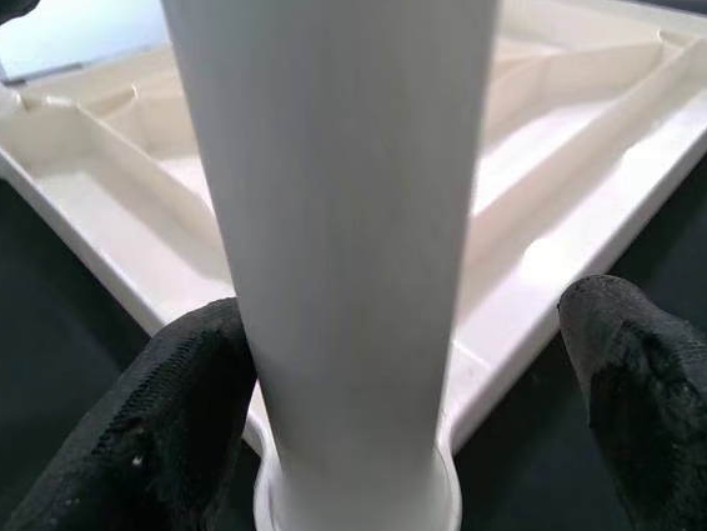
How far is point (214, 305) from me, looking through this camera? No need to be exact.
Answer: 3 in.
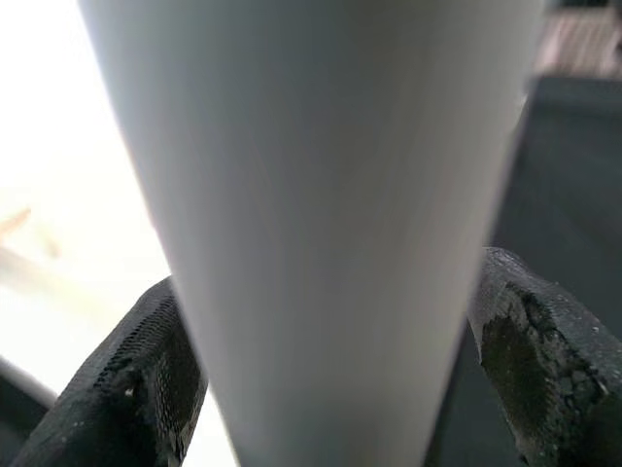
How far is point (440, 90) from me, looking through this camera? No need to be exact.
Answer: 2 in.
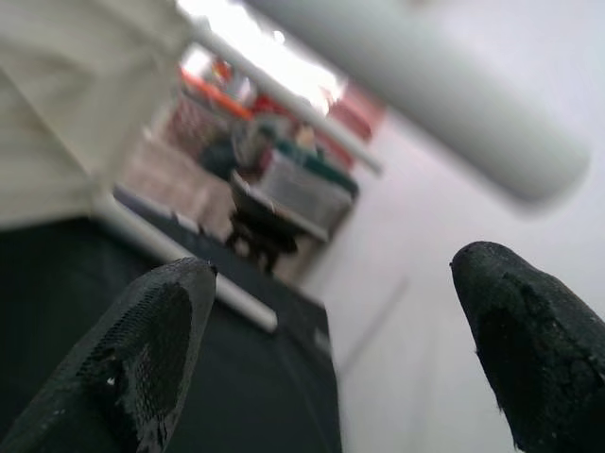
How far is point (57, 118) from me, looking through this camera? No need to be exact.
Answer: 18 in.
